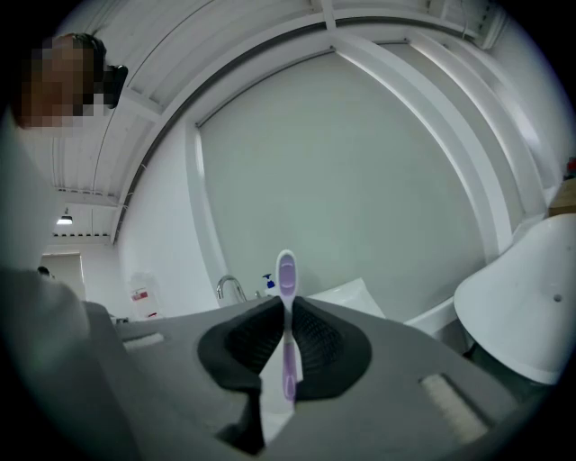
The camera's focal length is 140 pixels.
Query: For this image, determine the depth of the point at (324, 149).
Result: 0.687 m
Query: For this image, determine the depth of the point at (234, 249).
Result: 0.830 m
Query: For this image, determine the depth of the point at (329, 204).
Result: 0.669 m
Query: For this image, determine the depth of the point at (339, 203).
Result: 0.655 m
